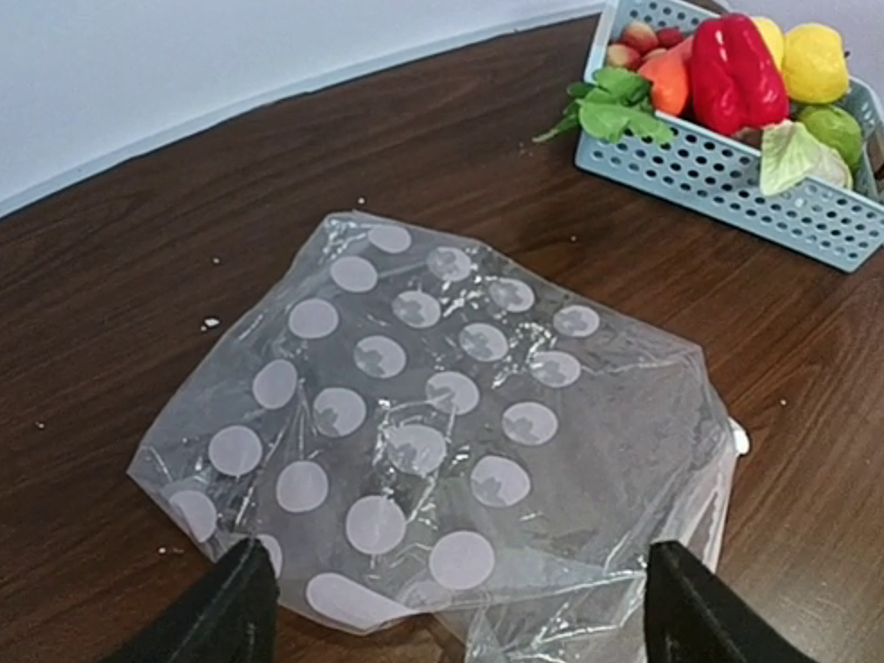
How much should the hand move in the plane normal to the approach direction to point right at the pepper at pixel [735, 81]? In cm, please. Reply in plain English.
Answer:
Move 19.9 centimeters to the right and 4.5 centimeters up to align with the pepper at pixel [735, 81].
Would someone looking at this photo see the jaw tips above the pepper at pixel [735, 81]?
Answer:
No.
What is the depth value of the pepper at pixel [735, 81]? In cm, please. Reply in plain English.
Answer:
It's 39.1 centimeters away.
